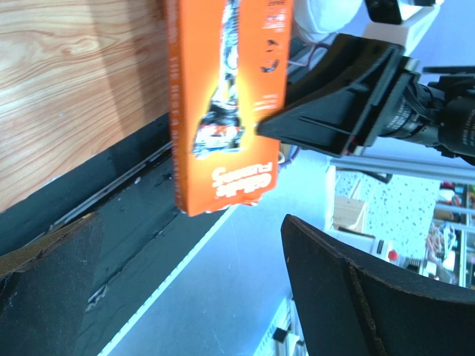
What's the spacing between the jaw tips and the orange box at pixel (227, 33), in centimetres? Roughly is fine. Number only. Answer: 15
